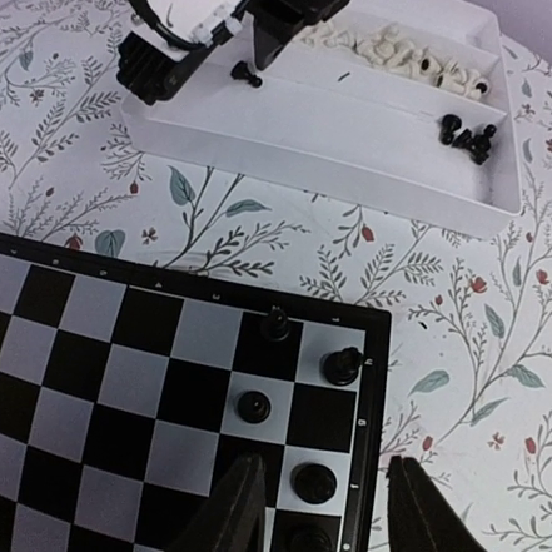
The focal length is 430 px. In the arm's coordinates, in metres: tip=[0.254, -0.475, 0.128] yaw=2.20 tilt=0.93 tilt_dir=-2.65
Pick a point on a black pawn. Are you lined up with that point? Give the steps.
Black pawn: pixel (342, 364)
Where the gripper would land if it went straight down: (287, 468)
Gap right in the picture ≈ 0.023 m
Gap up in the picture ≈ 0.049 m
Picture right, in the arm's axes = (cos(yaw), sin(yaw)) = (cos(2.20), sin(2.20)) = (-0.589, 0.808)
Picture up, in the arm's axes = (-sin(yaw), cos(yaw)) = (-0.808, -0.589)
Move = gap right · picture right + gap up · picture up = 0.023 · (-0.589, 0.808) + 0.049 · (-0.808, -0.589) = (-0.053, -0.010) m
Goal = tip + move = (0.254, -0.475) + (-0.053, -0.010) = (0.201, -0.485) m
Length of the move = √((-0.053)² + (-0.010)²) = 0.054 m
Lined up (within 0.02 m)? 0.054 ≥ 0.02, so no
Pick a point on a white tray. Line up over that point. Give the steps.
White tray: pixel (333, 127)
Where the gripper would land if it went straight down: (287, 468)
Gap right in the picture ≈ 0.026 m
Gap up in the picture ≈ 0.226 m
Picture right, in the arm's axes = (cos(yaw), sin(yaw)) = (cos(2.20), sin(2.20)) = (-0.589, 0.808)
Picture up, in the arm's axes = (-sin(yaw), cos(yaw)) = (-0.808, -0.589)
Move = gap right · picture right + gap up · picture up = 0.026 · (-0.589, 0.808) + 0.226 · (-0.808, -0.589) = (-0.198, -0.112) m
Goal = tip + move = (0.254, -0.475) + (-0.198, -0.112) = (0.056, -0.587) m
Length of the move = √((-0.198)² + (-0.112)²) = 0.227 m
Lined up already (within 0.02 m)? 0.227 ≥ 0.02, so no
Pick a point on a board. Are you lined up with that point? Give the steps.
Board: pixel (88, 374)
Where the gripper would land if it went straight down: (287, 468)
Gap right in the picture ≈ -0.103 m
Gap up in the picture ≈ 0.038 m
Picture right, in the arm's axes = (cos(yaw), sin(yaw)) = (cos(2.20), sin(2.20)) = (-0.589, 0.808)
Picture up, in the arm's axes = (-sin(yaw), cos(yaw)) = (-0.808, -0.589)
Move = gap right · picture right + gap up · picture up = -0.103 · (-0.589, 0.808) + 0.038 · (-0.808, -0.589) = (0.030, -0.106) m
Goal = tip + move = (0.254, -0.475) + (0.030, -0.106) = (0.284, -0.581) m
Length of the move = √(0.030² + (-0.106)²) = 0.110 m
Lined up (within 0.02 m)? 0.110 ≥ 0.02, so no
